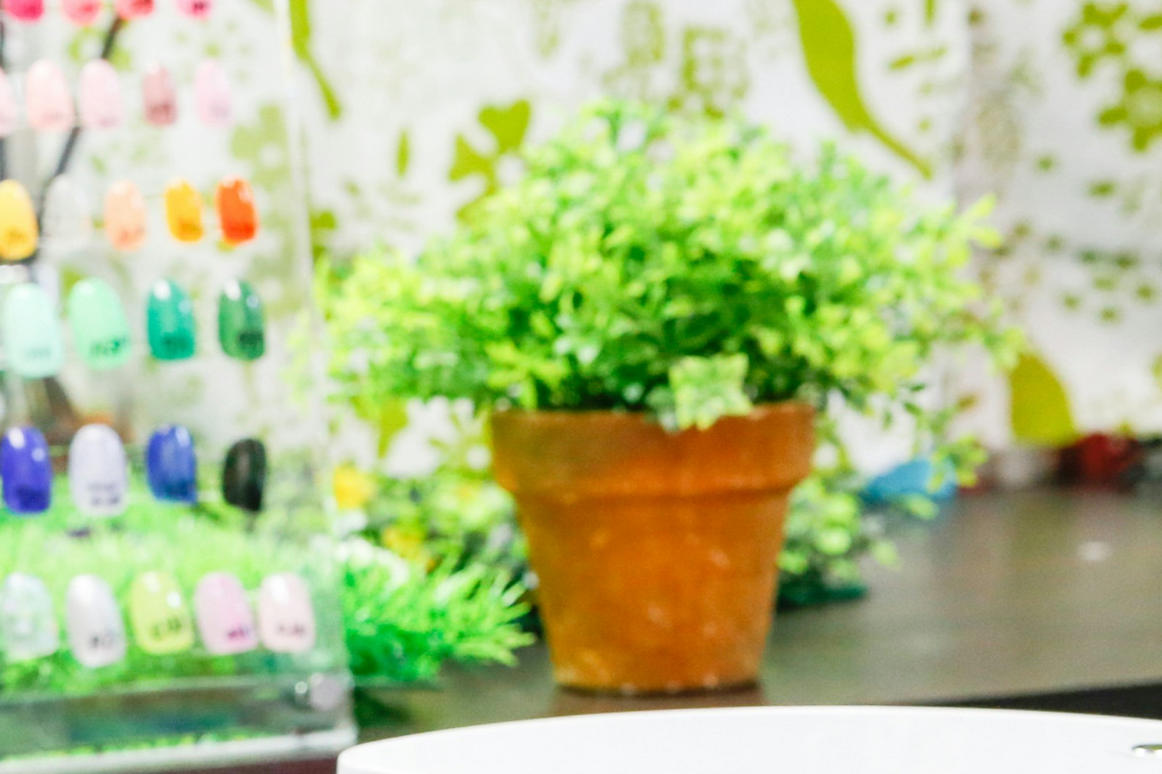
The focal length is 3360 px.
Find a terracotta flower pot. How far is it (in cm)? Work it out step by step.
Position in the image: (653, 540)
Opposite edges: (560, 410), (753, 675)
Size in the image = sqrt((753 - 560)^2 + (675 - 410)^2) = 328 px
Actual size ≈ 9.4 cm
Distance = focal length * actual size / size in the image = 3360 * 9.4 / 328 = 96.3 cm
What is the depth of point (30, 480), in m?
0.916
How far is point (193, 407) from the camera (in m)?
0.935
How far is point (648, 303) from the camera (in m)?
0.921
